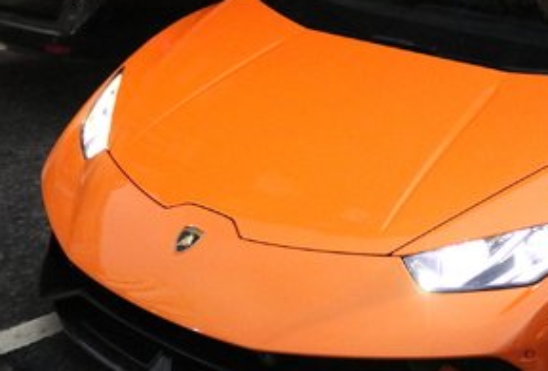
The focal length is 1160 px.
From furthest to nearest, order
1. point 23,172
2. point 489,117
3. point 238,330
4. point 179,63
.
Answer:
point 23,172
point 179,63
point 489,117
point 238,330

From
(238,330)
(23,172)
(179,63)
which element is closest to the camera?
(238,330)

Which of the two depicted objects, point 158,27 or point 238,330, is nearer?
point 238,330

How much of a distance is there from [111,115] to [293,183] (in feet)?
2.32

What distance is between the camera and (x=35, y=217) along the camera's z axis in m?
4.18

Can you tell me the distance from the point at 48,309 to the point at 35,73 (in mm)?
3041

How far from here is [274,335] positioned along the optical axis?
2.35 m

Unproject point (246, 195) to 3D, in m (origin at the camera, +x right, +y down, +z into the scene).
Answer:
(-0.06, 0.02, 2.63)

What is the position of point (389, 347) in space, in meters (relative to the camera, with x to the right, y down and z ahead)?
(0.23, 0.32, 2.29)

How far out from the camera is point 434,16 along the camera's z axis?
3443mm

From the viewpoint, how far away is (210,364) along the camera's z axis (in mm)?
2496

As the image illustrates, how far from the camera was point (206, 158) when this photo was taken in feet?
9.18

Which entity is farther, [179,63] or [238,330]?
[179,63]

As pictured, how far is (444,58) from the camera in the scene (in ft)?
10.4

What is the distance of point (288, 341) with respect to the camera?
7.69 feet

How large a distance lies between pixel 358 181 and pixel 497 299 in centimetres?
46

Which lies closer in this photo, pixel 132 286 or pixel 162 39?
pixel 132 286

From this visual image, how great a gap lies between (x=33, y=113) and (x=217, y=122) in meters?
2.76

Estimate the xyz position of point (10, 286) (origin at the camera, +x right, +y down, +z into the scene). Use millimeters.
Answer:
(-808, 311, 3633)

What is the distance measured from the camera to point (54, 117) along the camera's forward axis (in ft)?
18.0

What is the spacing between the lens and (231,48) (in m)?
3.39

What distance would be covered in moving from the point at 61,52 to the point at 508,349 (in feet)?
10.4

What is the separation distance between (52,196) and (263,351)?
2.89ft
